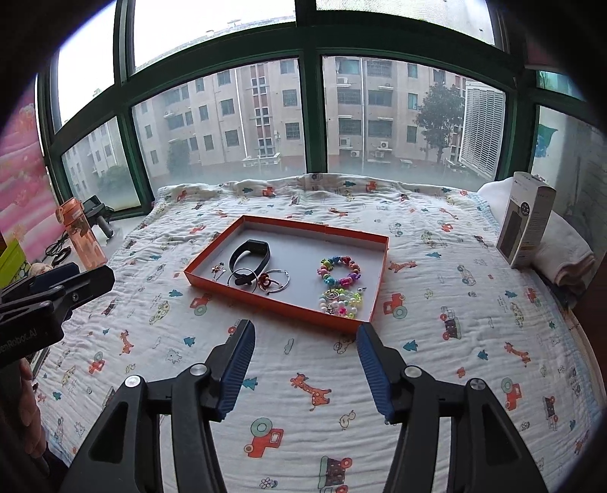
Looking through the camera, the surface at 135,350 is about 26 centimetres away.
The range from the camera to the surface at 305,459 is 16 centimetres.
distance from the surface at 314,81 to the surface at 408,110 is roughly 26 centimetres
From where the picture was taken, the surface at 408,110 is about 48 centimetres away.
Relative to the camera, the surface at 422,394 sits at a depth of 6 centimetres.
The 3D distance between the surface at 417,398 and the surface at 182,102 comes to 79 centimetres.
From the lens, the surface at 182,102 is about 50 centimetres away.
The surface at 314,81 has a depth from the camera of 44 centimetres.
